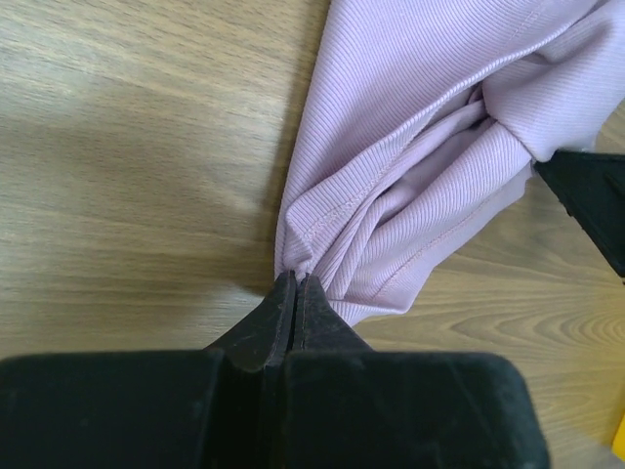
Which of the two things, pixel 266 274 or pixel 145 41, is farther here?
pixel 266 274

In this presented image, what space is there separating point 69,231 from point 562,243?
294 millimetres

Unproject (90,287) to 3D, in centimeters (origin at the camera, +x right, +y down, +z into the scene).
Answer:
(-8.2, 1.7, 13.7)

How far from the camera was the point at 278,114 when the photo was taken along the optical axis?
0.497 feet

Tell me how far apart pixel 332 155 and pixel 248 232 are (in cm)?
4.7

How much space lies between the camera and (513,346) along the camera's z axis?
275 millimetres

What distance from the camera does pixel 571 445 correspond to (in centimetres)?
37.0

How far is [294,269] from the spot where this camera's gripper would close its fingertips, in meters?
0.006

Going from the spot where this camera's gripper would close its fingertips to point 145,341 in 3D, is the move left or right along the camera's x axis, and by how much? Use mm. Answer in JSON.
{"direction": "left", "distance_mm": 62}

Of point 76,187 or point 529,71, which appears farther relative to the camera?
point 529,71

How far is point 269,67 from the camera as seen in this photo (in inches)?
5.72

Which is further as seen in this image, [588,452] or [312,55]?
[588,452]

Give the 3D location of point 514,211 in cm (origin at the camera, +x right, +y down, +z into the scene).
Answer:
(12.3, -1.8, 23.5)

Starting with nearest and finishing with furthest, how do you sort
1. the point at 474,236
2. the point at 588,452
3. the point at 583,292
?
the point at 474,236 < the point at 583,292 < the point at 588,452

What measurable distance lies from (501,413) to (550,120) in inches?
7.16

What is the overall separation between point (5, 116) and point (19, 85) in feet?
0.034

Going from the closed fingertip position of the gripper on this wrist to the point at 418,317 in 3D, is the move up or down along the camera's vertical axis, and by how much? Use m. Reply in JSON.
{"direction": "down", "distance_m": 0.028}

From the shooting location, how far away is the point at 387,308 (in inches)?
7.46

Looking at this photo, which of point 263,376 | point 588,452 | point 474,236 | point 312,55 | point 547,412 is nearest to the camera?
point 263,376

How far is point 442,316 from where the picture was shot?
23.0cm

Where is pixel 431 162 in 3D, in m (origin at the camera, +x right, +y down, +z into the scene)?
(0.054, -0.036, 0.178)

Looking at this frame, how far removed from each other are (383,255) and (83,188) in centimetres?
12.2

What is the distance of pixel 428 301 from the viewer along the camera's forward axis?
22.1 cm

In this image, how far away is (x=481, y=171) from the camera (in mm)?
173

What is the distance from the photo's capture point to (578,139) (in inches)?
7.48

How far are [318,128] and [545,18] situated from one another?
12.6 centimetres

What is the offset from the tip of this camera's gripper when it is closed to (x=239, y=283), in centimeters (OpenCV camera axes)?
(-2.6, 0.3, 1.4)
